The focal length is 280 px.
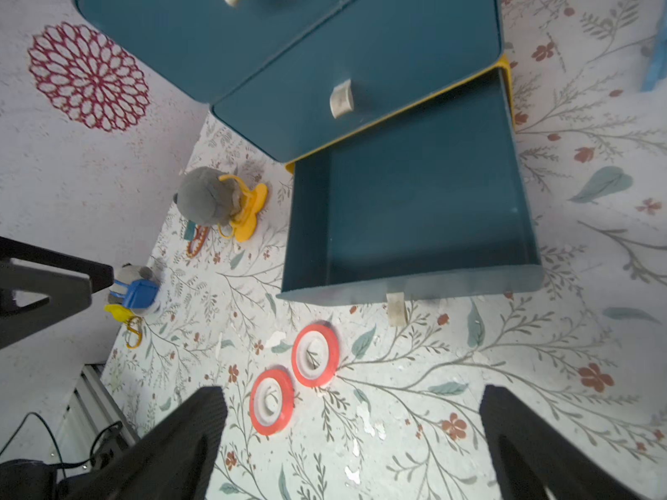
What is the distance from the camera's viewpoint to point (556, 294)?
0.175m

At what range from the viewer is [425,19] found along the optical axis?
144 mm

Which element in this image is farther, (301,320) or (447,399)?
(301,320)

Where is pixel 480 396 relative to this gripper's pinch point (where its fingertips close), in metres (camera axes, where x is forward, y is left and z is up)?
(0.090, -0.093, -0.045)

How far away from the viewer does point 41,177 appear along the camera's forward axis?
53.1 cm

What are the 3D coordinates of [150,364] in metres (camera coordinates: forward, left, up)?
(0.454, 0.279, -0.165)

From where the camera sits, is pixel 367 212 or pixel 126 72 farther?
pixel 126 72

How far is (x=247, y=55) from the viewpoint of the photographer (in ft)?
0.559

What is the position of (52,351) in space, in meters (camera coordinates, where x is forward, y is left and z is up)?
(0.573, 0.531, -0.180)

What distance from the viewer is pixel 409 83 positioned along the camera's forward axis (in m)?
0.180

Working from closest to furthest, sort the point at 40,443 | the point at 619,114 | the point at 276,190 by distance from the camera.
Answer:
the point at 619,114, the point at 276,190, the point at 40,443

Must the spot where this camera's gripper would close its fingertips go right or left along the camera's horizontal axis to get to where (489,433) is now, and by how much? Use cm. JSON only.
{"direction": "right", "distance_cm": 5.0}

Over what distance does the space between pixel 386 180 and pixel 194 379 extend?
339mm

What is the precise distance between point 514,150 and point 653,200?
0.091 metres

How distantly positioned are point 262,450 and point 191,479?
232mm

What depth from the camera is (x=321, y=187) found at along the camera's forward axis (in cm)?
31.0

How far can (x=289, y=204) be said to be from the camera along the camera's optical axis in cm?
37.1

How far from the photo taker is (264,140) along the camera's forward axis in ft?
0.788

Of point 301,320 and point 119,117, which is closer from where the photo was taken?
point 301,320

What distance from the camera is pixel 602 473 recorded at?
0.058 metres

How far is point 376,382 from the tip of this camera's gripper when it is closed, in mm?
150

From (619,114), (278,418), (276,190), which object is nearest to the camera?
(619,114)

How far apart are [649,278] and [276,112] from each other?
0.260 metres

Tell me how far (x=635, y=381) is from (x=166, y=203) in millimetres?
789

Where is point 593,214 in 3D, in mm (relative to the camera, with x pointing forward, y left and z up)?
(174, -174, 22)

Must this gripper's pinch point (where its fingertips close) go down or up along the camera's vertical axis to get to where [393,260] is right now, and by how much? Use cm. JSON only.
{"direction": "up", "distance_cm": 4.0}

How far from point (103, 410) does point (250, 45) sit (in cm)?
59.9
